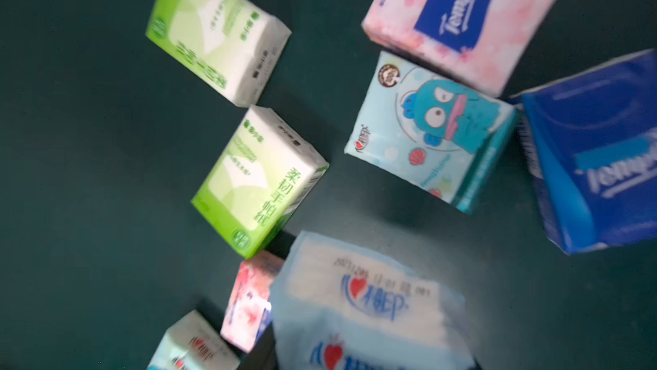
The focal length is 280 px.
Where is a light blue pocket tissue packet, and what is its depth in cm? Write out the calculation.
Pixel: (368, 331)
Opposite edges: (272, 326), (463, 326)
Size in pixels = 463 - 272 = 191 px
True size ~ 4.6 cm
Depth = focal length * true size / size in pixels = 280 * 4.6 / 191 = 6.7 cm
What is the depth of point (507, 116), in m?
0.13
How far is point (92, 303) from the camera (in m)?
0.24
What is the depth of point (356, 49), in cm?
17.3
